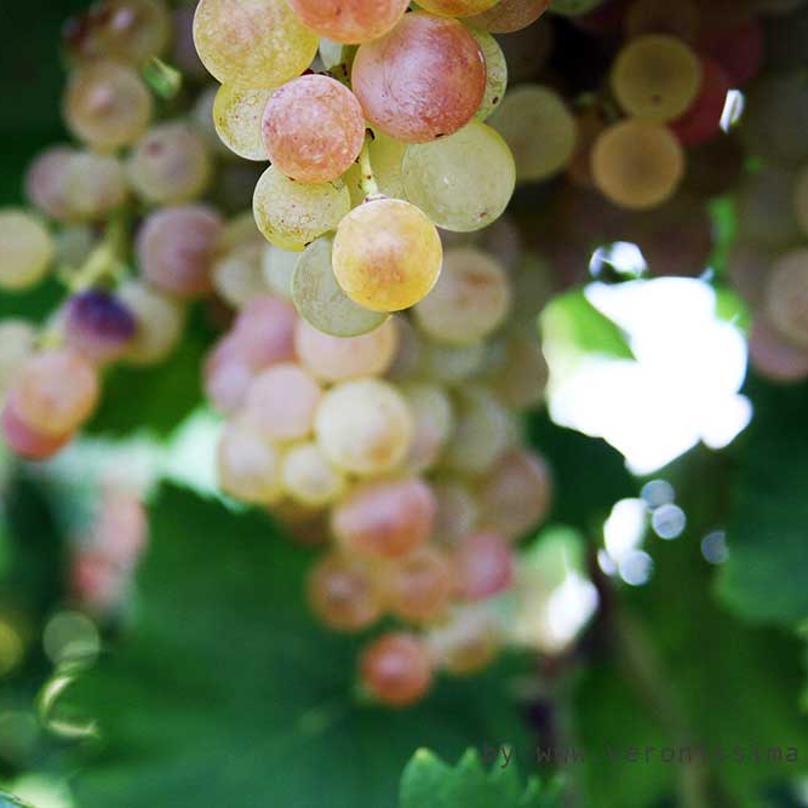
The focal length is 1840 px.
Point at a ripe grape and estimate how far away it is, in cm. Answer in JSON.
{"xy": [420, 78], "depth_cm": 24.2}
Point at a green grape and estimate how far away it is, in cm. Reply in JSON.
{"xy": [460, 178], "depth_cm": 26.2}
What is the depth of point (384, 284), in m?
0.239
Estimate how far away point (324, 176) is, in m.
0.244
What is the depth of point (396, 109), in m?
0.245
